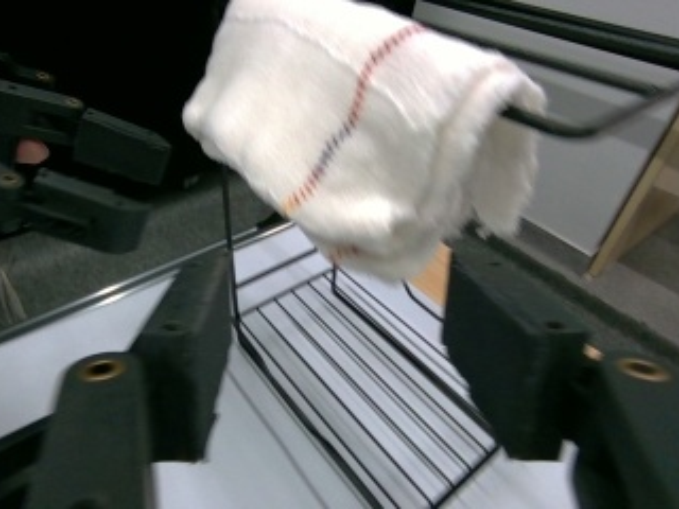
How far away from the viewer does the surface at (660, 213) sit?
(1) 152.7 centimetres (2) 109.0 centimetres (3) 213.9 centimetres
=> (1)
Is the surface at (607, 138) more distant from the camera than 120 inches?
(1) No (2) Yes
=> (1)
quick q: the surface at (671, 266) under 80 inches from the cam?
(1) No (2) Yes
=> (2)
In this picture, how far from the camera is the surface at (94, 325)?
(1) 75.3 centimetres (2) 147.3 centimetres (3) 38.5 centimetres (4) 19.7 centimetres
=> (3)
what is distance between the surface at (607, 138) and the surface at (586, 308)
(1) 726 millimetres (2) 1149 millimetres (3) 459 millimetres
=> (3)
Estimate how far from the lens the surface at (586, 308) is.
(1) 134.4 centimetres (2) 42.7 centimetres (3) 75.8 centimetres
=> (1)
